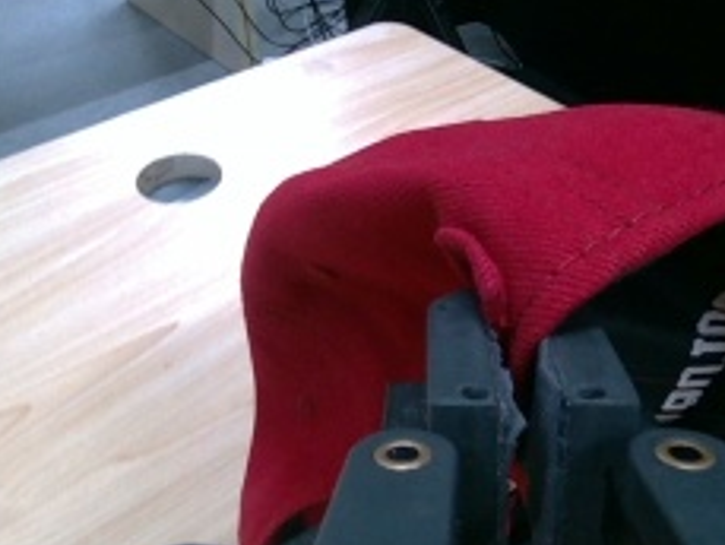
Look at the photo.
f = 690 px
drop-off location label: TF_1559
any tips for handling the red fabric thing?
grip it gently by the edge so it doesn't get pulled or crushed

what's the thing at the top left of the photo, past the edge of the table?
a grey floor

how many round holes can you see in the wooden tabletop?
just one

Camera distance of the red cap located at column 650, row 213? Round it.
~0.09 metres

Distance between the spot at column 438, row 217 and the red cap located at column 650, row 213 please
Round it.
~0.04 metres

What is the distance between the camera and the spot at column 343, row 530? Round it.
~0.06 metres

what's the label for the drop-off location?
the drop-off location label is TF_1559.

